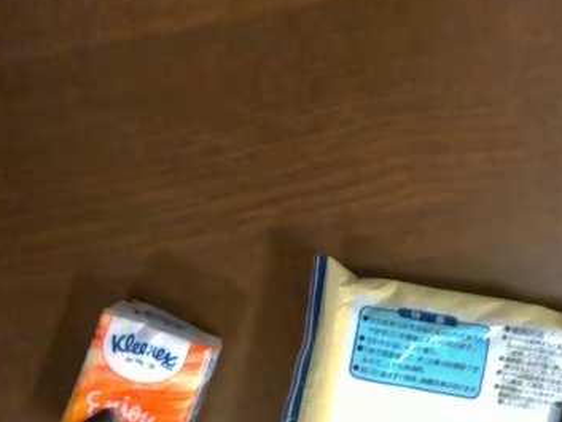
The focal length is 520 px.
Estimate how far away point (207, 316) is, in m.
0.256
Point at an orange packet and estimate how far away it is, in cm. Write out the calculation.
Location: (150, 362)
Edge pixels: (80, 372), (194, 416)
Size in the image = √((194 - 80)² + (416 - 372)²) = 122 px
True size ≈ 5.3 cm
Depth = focal length × true size / size in the image = 520 × 5.3 / 122 = 22.6 cm
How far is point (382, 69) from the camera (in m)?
0.251
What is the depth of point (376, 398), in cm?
23.1
